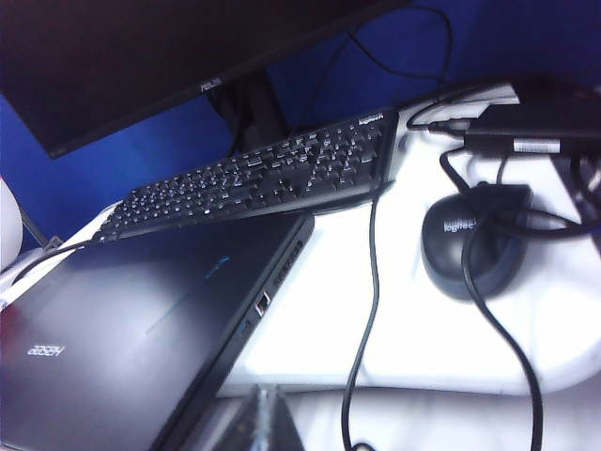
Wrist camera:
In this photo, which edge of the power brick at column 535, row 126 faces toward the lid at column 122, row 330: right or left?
left
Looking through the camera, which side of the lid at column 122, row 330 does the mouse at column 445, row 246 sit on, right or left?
right
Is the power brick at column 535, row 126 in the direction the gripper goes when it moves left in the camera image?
no
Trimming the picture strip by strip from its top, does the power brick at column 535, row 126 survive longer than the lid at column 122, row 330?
no
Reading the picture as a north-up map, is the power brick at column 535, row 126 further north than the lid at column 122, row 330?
yes
